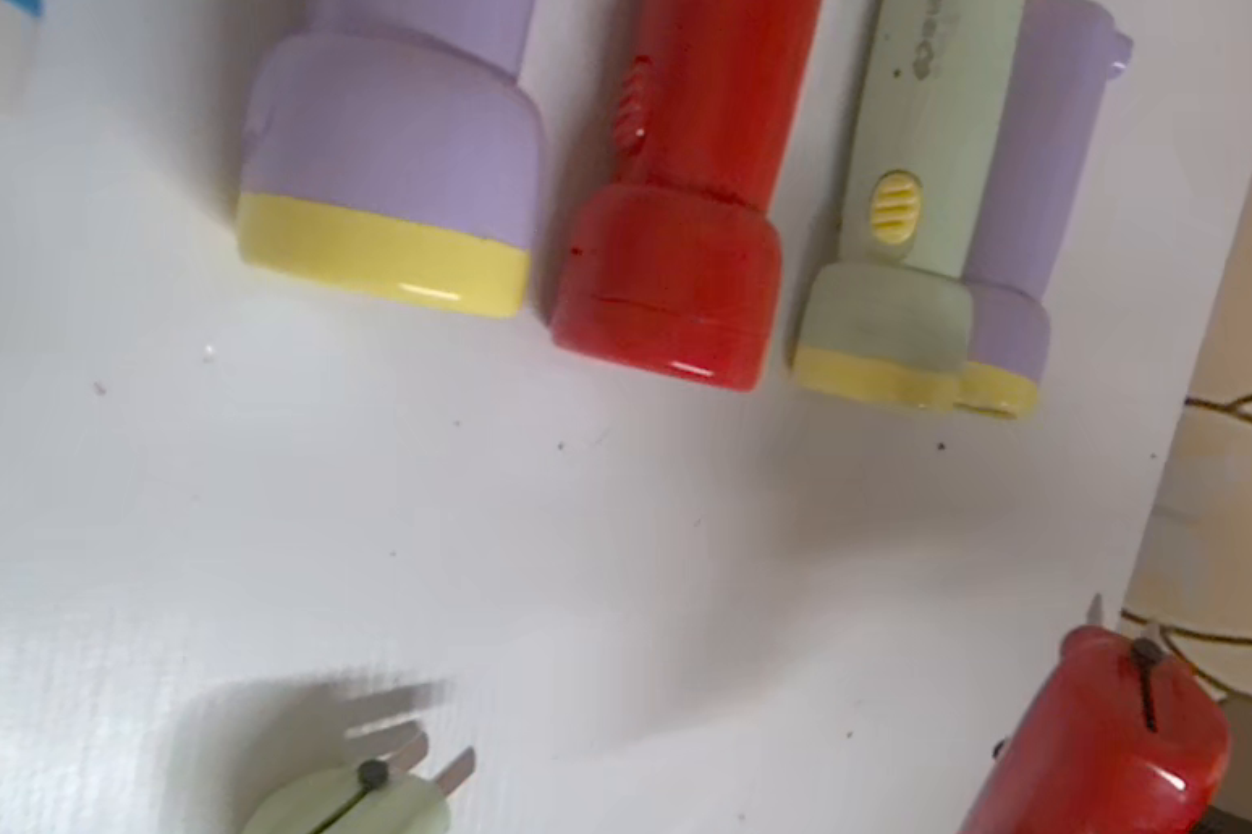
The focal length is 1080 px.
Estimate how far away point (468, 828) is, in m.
0.262
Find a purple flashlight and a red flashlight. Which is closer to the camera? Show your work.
Purple flashlight: at (393, 120), depth: about 15.3 cm
Red flashlight: at (673, 275), depth: about 21.1 cm
Comparison: 15.3 < 21.1
Closer to the camera: purple flashlight
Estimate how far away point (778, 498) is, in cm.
32.7
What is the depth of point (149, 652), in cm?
18.8
